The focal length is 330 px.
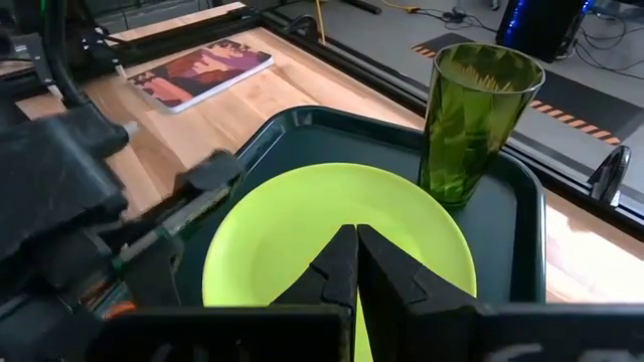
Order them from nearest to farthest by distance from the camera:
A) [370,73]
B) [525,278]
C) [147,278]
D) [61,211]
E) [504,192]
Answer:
[61,211]
[147,278]
[525,278]
[504,192]
[370,73]

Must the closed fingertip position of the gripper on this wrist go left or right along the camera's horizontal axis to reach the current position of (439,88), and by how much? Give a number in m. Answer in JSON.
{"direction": "right", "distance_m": 0.086}

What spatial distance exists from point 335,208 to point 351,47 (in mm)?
2523

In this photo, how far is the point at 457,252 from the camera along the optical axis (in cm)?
30.6

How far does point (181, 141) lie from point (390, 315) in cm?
46.6

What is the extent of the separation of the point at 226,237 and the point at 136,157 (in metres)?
0.220

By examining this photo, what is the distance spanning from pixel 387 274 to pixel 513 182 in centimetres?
37.7

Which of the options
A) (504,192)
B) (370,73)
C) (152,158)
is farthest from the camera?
(370,73)

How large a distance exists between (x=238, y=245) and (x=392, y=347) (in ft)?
0.924

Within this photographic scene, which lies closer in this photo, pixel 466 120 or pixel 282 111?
pixel 466 120

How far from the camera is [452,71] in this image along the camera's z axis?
1.005ft

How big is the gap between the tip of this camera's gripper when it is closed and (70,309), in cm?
12.6

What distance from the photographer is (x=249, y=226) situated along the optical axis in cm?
34.2

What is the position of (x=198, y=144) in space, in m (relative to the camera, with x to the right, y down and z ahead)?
(-0.183, -0.055, 0.461)

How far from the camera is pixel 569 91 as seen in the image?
83.43 inches

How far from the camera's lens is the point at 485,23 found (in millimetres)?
2906

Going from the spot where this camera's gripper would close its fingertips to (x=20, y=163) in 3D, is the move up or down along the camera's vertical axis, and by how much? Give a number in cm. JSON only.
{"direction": "up", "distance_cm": 2.5}

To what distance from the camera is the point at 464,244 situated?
1.009ft

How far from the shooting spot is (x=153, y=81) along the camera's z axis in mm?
575

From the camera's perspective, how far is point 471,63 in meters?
0.304

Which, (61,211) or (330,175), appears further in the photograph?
(330,175)

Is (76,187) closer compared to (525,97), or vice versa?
(76,187)

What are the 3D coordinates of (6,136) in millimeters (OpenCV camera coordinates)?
(-101, -15, 102)

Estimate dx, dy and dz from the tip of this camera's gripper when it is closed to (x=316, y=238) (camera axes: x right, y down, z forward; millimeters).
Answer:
(-22, 39, 231)

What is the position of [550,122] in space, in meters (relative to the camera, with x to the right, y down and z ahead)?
(1.298, -0.358, 1.891)

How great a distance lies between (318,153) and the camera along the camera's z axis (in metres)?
0.439

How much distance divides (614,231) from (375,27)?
9.626 ft
